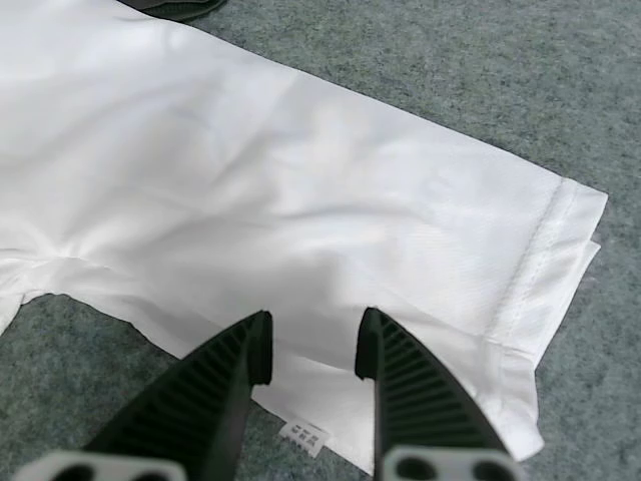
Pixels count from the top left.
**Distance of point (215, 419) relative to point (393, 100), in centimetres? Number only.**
19.6

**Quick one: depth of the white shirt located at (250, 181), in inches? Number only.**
8.1

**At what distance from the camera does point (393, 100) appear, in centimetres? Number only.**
24.0

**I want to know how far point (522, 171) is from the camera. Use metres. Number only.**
0.207

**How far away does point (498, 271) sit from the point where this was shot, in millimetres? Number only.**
194

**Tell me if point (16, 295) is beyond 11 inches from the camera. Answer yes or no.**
No

